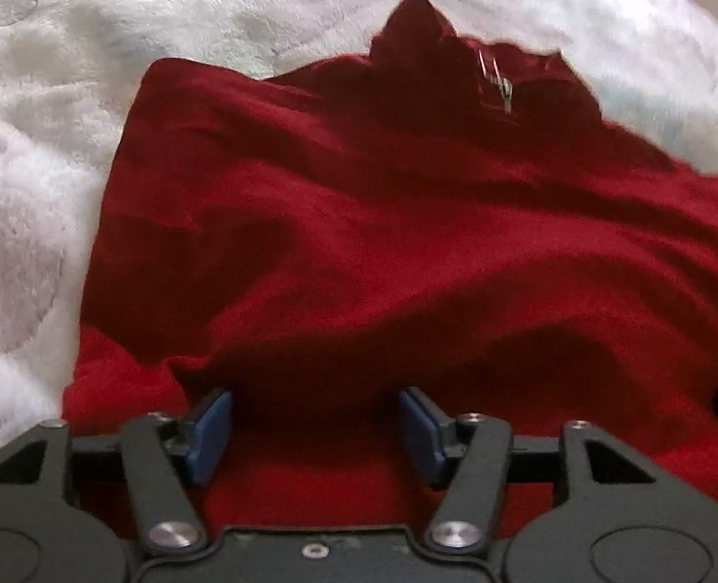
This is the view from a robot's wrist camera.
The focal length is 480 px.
1. Which is the more distant of the point at column 1, row 414 and the point at column 134, row 68?
the point at column 134, row 68
2. Which is the more distant of the point at column 65, row 81 and the point at column 203, row 233?
the point at column 65, row 81
3. Which is the more distant of the point at column 471, row 104 and the point at column 628, row 94?
the point at column 628, row 94
4. What's the camera's distance to the point at column 149, row 323? Answer in cm.
about 16.1 cm
